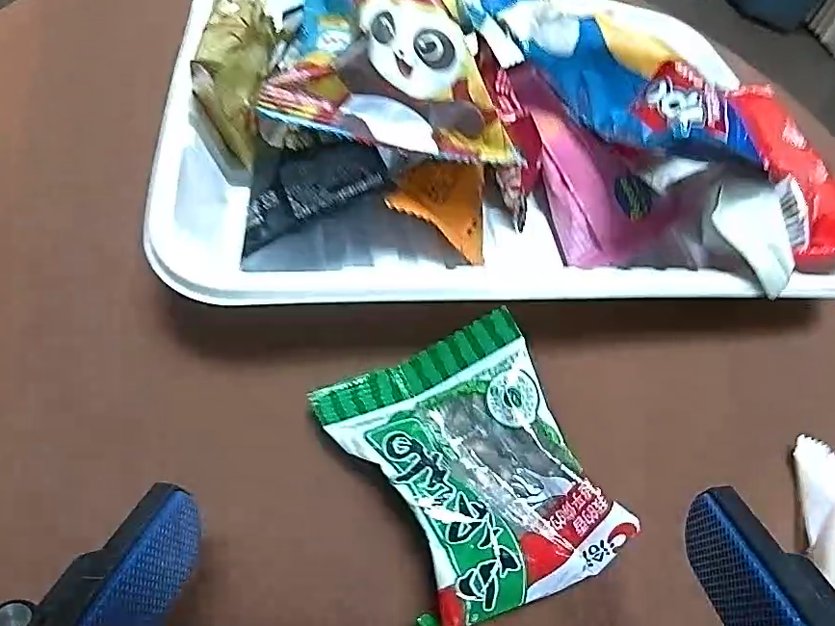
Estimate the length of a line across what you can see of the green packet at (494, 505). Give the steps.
Real span ≈ 7.9 cm
Edge pixels: (418, 352), (541, 599)
Span in pixels = √((541 - 418)² + (599 - 352)²) = 276 px
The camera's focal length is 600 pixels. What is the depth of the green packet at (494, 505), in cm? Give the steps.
Distance from the camera = focal length · real span / span in pixels = 600 · 7.9 / 276 = 17.2 cm
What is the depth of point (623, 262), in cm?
20.7
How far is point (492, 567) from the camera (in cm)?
14.6
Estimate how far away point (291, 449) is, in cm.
16.6
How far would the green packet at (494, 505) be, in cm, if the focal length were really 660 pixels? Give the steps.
Distance from the camera = focal length · real span / span in pixels = 660 · 7.9 / 276 = 18.9 cm
